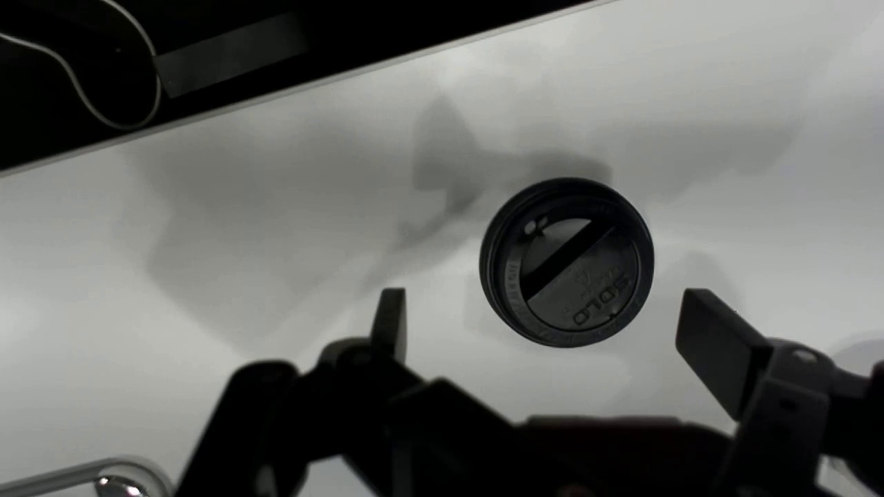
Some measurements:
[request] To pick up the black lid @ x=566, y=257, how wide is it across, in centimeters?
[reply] Just about 7.4 cm.
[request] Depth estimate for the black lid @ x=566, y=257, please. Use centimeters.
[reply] Maybe 21.7 cm.
